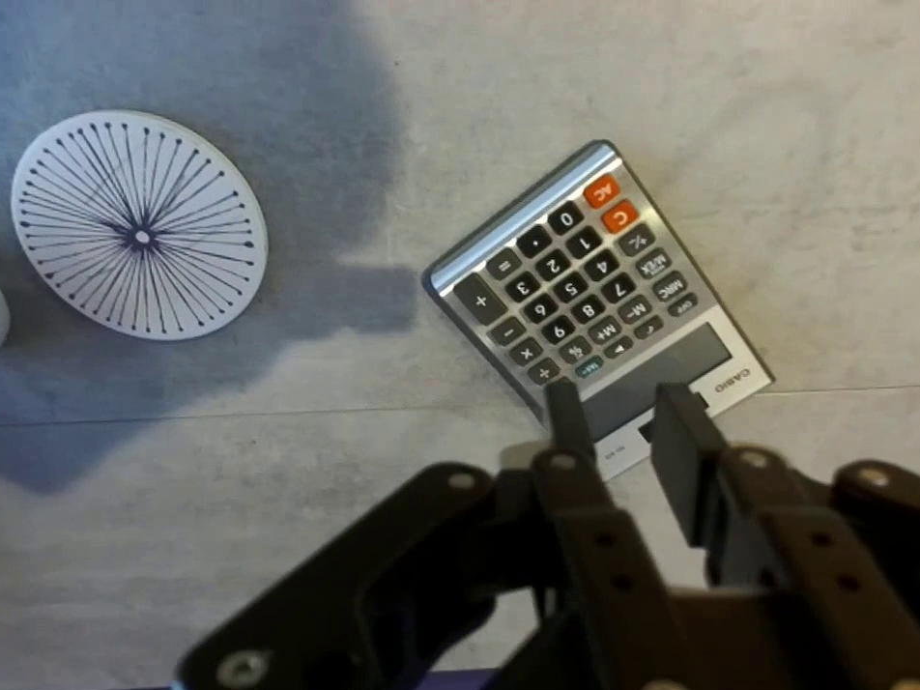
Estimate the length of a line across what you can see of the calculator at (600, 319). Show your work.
Real size ≈ 10.4 cm
Edge pixels: (510, 385), (690, 255)
Apparent size = √((690 − 510)² + (385 − 255)²) = 222 px
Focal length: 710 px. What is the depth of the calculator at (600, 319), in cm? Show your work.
Depth = focal length × real size / apparent size = 710 × 10.4 / 222 = 33.3 cm
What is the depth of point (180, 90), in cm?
28.5
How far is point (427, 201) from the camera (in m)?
0.31
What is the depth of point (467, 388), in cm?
36.8
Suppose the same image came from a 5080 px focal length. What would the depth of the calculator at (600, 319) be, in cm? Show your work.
Depth = focal length × real size / apparent size = 5080 × 10.4 / 222 = 238.0 cm
